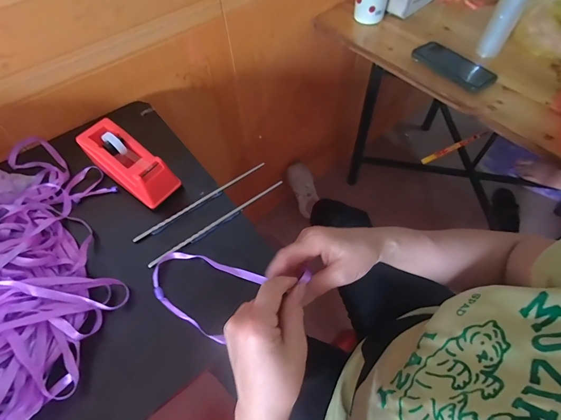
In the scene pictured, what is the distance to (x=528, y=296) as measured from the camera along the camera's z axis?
262mm

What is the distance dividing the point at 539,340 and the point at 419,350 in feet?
0.38

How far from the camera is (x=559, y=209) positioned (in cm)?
136.6

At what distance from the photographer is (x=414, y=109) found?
58.19 inches

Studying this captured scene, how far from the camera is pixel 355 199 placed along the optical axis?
4.690ft

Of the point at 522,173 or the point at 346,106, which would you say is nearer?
the point at 346,106

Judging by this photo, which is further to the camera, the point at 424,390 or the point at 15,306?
the point at 15,306

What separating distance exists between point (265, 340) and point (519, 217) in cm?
151.2

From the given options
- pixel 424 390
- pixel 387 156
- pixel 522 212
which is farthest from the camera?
pixel 387 156

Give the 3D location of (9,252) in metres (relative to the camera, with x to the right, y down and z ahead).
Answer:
(-0.334, 0.052, 0.384)

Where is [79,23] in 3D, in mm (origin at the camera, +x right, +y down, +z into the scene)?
(-326, -303, 506)

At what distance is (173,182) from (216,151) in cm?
40.4

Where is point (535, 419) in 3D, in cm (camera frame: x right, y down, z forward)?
(16.0, 13.1, 19.5)

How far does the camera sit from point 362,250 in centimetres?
32.6

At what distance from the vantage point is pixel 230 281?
16.16 inches

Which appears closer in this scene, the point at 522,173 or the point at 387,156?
the point at 522,173

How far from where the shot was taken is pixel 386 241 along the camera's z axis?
1.129 feet

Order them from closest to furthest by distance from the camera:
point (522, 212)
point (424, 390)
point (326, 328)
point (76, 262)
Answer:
point (424, 390)
point (76, 262)
point (326, 328)
point (522, 212)

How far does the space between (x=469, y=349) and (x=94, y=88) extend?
69.0 cm

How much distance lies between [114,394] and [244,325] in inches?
9.97

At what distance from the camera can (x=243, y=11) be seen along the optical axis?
2.358 feet

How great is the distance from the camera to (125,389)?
394 mm

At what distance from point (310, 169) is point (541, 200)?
3.332ft
